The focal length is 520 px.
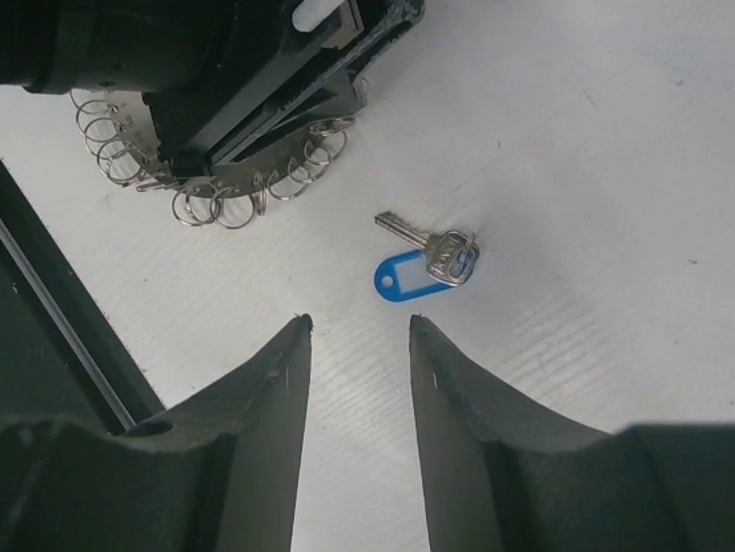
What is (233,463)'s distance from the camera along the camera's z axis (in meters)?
0.064

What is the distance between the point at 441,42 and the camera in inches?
9.55

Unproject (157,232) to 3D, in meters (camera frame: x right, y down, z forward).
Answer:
(-0.115, -0.024, 0.282)

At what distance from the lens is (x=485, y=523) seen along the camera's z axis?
62 mm

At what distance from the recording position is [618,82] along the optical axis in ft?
0.746

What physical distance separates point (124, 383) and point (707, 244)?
0.999 feet

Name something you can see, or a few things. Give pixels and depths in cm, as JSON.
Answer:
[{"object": "blue key", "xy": [422, 266], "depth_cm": 25.0}]

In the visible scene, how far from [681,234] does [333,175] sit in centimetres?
16.1

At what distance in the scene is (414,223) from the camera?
0.824ft

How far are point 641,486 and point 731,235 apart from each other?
23.6 cm

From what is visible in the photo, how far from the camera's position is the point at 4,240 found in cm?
30.6

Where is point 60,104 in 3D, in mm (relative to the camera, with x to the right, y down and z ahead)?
(-175, -97, 290)

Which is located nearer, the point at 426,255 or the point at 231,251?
the point at 426,255

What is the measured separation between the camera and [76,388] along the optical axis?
0.299m

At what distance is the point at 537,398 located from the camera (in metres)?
0.244

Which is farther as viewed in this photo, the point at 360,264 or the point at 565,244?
the point at 360,264

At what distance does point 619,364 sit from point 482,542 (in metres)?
0.198

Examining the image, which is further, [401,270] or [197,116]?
[401,270]
